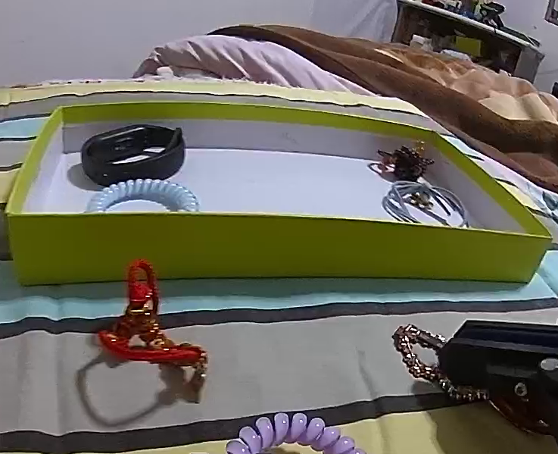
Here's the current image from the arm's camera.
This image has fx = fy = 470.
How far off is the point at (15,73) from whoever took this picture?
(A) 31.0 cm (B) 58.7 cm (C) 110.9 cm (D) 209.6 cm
(C)
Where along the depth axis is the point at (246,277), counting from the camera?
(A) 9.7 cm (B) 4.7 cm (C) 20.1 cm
(C)
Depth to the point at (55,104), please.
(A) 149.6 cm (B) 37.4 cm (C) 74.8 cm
(B)
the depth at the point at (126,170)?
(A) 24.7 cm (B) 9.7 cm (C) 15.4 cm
(A)
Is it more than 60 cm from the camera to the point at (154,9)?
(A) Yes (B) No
(A)
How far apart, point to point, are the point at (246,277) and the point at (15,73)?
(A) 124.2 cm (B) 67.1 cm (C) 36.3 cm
(A)
